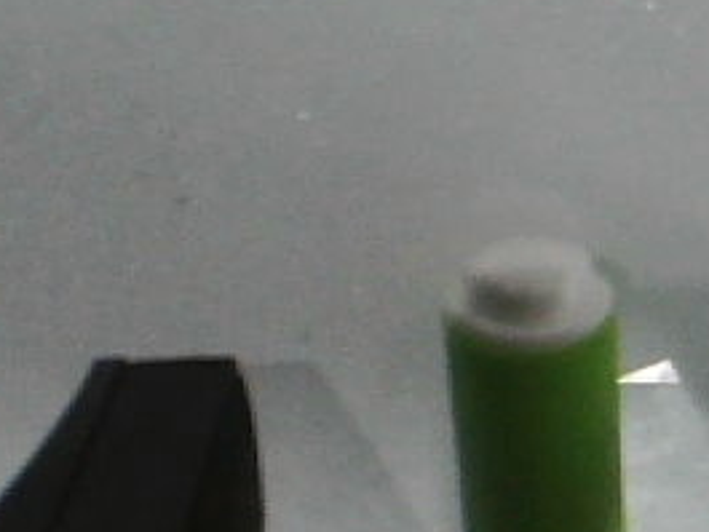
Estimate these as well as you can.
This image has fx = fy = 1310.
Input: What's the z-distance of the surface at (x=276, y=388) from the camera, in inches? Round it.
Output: 5 in.
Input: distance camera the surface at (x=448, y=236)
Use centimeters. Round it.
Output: 13 cm.
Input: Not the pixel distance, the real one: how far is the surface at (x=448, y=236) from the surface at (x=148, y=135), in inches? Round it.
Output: 1 in.
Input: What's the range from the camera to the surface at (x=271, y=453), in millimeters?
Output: 137 mm.
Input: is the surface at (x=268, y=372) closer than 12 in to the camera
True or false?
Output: True.
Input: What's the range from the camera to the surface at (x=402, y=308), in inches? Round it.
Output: 5 in.
